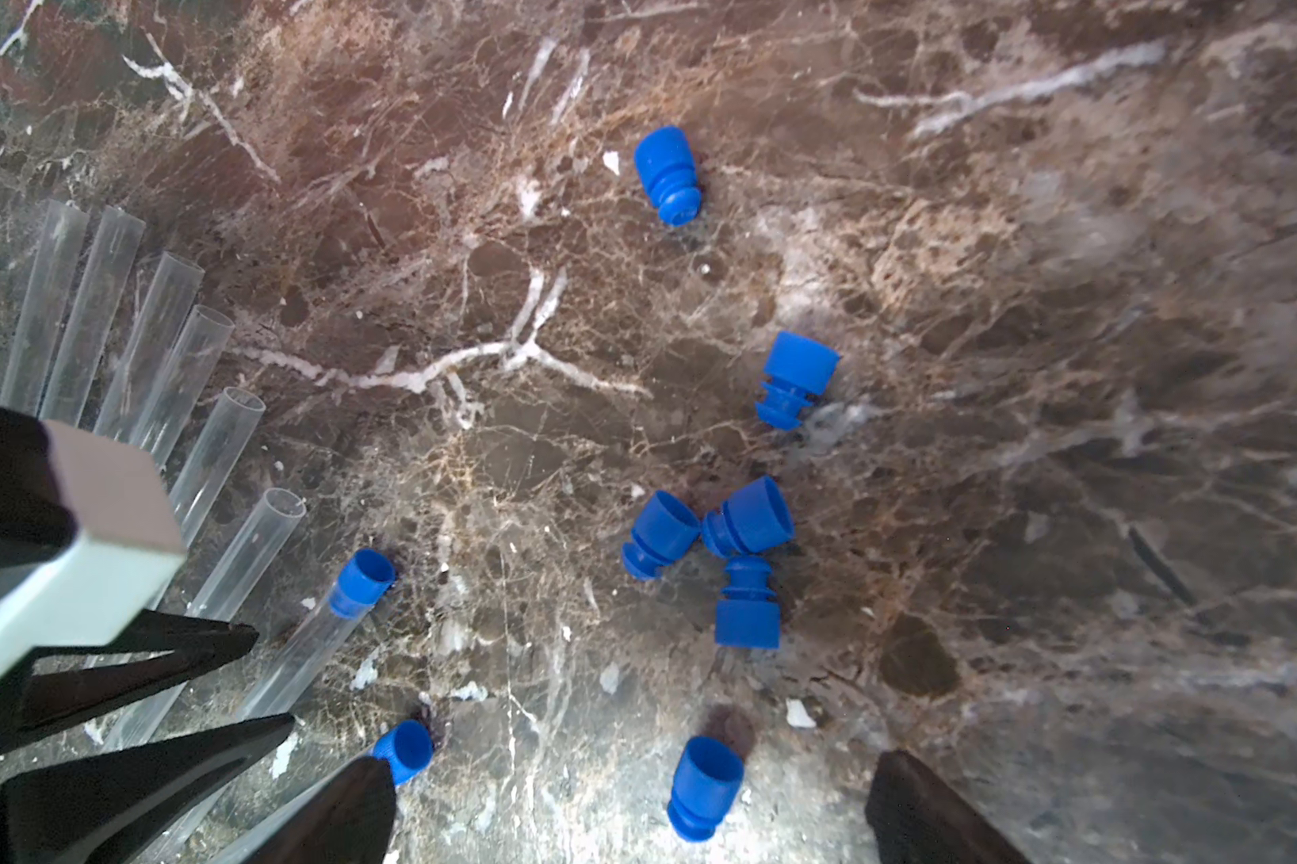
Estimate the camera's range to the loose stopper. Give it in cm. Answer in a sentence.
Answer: The depth is 12.5 centimeters.
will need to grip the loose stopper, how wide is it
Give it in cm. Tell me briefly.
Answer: About 1.5 centimeters.
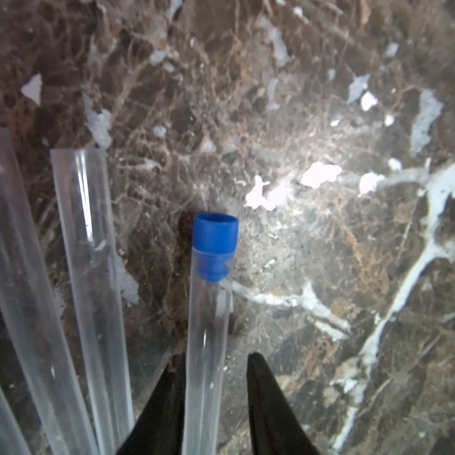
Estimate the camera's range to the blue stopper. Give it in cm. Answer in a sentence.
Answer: The depth is 8.6 centimeters.
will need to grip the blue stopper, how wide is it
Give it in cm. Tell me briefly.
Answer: About 1.5 centimeters.
